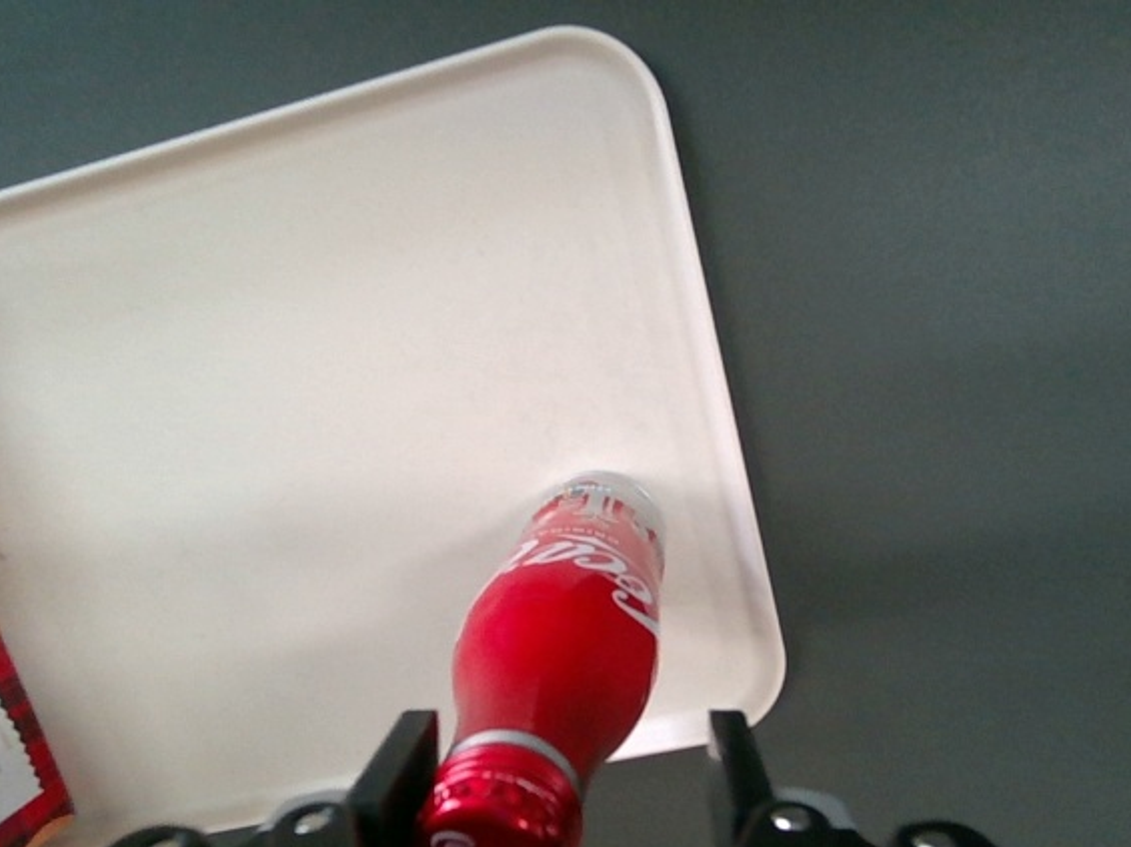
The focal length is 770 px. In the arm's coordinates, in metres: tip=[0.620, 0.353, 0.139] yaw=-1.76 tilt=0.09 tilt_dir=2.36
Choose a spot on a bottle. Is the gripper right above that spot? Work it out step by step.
Bottle: pixel (555, 649)
Going straight down, the gripper lands at: (563, 746)
Gap right in the picture: about -0.001 m
Gap up in the picture: about 0.018 m
Picture right, in the arm's axes = (cos(yaw), sin(yaw)) = (cos(-1.76), sin(-1.76)) = (-0.188, -0.982)
Picture up, in the arm's axes = (-sin(yaw), cos(yaw)) = (0.982, -0.188)
Move = gap right * picture right + gap up * picture up = -0.001 * (-0.188, -0.982) + 0.018 * (0.982, -0.188) = (0.018, -0.002) m
Goal = tip + move = (0.620, 0.353) + (0.018, -0.002) = (0.638, 0.351) m
Length of the move = sqrt(0.018^2 + (-0.002)^2) = 0.018 m
Lined up (within 0.02 m)? 0.018 < 0.02, so yes
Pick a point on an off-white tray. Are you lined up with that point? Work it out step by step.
Off-white tray: pixel (289, 355)
Going straight down, the gripper lands at: (563, 746)
Gap right in the picture: about -0.116 m
Gap up in the picture: about 0.074 m
Picture right, in the arm's axes = (cos(yaw), sin(yaw)) = (cos(-1.76), sin(-1.76)) = (-0.188, -0.982)
Picture up, in the arm's axes = (-sin(yaw), cos(yaw)) = (0.982, -0.188)
Move = gap right * picture right + gap up * picture up = -0.116 * (-0.188, -0.982) + 0.074 * (0.982, -0.188) = (0.094, 0.100) m
Goal = tip + move = (0.620, 0.353) + (0.094, 0.100) = (0.714, 0.453) m
Length of the move = sqrt(0.094^2 + 0.100^2) = 0.137 m
Lined up (within 0.02 m)? 0.137 >= 0.02, so no
